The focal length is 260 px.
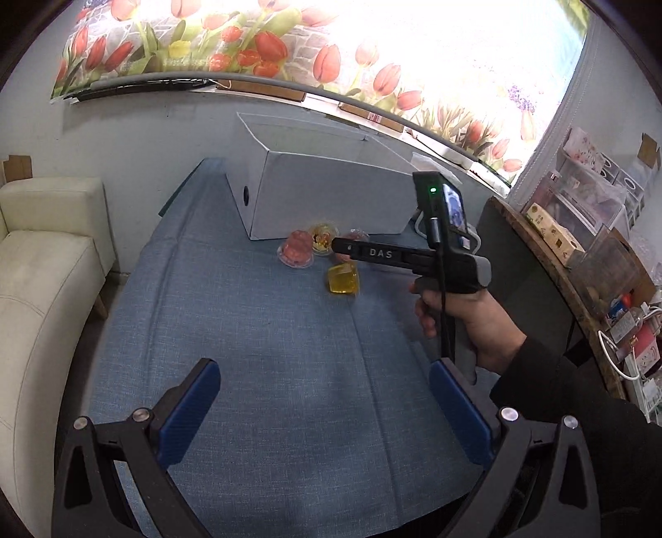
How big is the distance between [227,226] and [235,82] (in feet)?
1.44

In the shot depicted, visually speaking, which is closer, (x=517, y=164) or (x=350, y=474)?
(x=350, y=474)

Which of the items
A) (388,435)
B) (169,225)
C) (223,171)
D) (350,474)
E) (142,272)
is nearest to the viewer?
(350,474)

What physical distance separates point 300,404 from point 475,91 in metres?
0.80

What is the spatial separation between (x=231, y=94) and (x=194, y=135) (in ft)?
0.45

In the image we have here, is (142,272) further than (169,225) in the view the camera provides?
No

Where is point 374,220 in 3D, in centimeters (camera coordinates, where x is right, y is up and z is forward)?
(7.5, 10.5, 39.1)

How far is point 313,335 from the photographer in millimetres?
246

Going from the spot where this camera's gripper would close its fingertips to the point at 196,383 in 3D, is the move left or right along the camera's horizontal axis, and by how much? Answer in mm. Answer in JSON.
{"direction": "left", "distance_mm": 51}

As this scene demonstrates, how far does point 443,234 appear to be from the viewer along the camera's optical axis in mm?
210

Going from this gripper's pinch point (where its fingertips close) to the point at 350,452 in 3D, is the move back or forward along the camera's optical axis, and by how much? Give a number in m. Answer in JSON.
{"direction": "forward", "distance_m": 0.047}

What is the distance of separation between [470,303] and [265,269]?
0.22 metres

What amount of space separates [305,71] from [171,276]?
19.45 inches

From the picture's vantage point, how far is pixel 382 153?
45.4 cm

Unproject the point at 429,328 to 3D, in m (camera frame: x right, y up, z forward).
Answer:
(0.109, -0.045, 0.254)

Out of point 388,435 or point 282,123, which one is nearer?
point 388,435

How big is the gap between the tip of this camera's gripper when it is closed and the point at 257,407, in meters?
0.10

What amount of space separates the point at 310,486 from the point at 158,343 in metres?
0.17

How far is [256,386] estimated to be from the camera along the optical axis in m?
0.19

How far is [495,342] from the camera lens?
8.06 inches

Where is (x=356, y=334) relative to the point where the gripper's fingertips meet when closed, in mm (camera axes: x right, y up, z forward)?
(30, -16, 134)

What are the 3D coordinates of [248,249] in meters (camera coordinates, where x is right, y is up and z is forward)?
(-0.096, 0.045, 0.296)

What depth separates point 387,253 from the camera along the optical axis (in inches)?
9.18

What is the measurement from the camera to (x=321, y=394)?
0.21 meters

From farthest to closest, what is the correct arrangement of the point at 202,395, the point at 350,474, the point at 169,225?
1. the point at 169,225
2. the point at 350,474
3. the point at 202,395

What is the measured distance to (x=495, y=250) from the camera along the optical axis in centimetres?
89.7

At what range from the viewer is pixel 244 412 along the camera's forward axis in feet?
0.57
